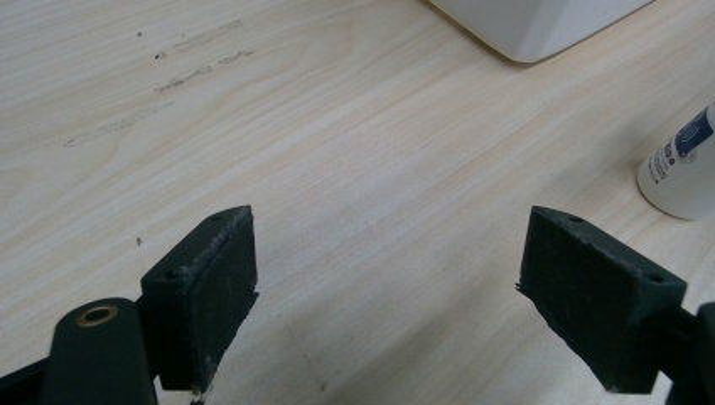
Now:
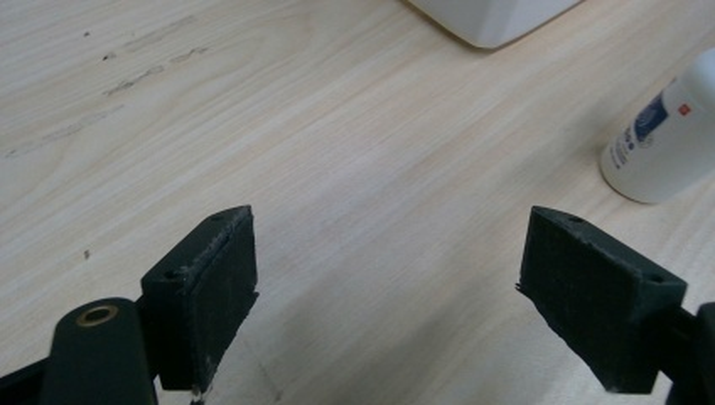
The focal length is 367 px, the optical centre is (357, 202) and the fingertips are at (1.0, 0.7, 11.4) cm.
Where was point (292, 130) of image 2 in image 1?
[336, 133]
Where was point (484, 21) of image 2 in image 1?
[524, 35]
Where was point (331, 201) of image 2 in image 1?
[374, 202]
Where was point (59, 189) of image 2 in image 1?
[114, 178]
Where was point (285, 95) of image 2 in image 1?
[329, 99]
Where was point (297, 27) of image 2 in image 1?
[340, 35]
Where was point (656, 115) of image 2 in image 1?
[700, 132]
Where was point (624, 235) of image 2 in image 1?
[661, 249]
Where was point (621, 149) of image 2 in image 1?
[660, 164]
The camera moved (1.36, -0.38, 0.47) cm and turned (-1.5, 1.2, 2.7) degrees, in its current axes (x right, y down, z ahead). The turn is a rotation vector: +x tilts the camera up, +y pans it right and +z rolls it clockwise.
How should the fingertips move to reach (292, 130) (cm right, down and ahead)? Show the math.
Match in image 1: (336, 133)
Lens distortion: small
Corrected for the turn = (336, 133) rotated by (1.5, -1.2, -2.7) degrees = (325, 124)
Parallax in x = 325 - 292 = 33 px
Pixels from centre = 325 - 357 = -32 px
Depth = (focal length · move right - pixels from centre · move ahead) / parallax = (367 · 1.36 - (-32) · 0.47) / 33 = (499.12 - (-15.04)) / 33 = 514.16 / 33 = 15.6 cm
Right of the camera = (x - centre x) · depth / focal length = (292 - 357) · 15.6 / 367 = -2.8 cm
Down from the camera = (y - centre y) · depth / focal length = (130 - 202) · 15.6 / 367 = -3.1 cm
Offset = (right, down, depth) - fingertips = (-2.8, -3.1, 15.6) - (1.0, 0.7, 11.4) = (-3.8, -3.8, 4.2) cm
Is that point where the fingertips would close? no
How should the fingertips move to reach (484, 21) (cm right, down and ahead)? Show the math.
Match in image 1: (524, 35)
Lens distortion: small
Corrected for the turn = (524, 35) rotated by (1.5, -1.2, -2.7) degrees = (509, 17)
Parallax in x = 509 - 484 = 25 px
Pixels from centre = 509 - 357 = 152 px
Depth = (focal length · move right - pixels from centre · move ahead) / parallax = (367 · 1.36 - 152 · 0.47) / 25 = (499.12 - 71.44) / 25 = 427.68 / 25 = 17.1 cm
Right of the camera = (x - centre x) · depth / focal length = (484 - 357) · 17.1 / 367 = 5.9 cm
Down from the camera = (y - centre y) · depth / focal length = (21 - 202) · 17.1 / 367 = -8.4 cm
Offset = (right, down, depth) - fingertips = (5.9, -8.4, 17.1) - (1.0, 0.7, 11.4) = (4.9, -9.1, 5.7) cm
Is that point where the fingertips would close? no
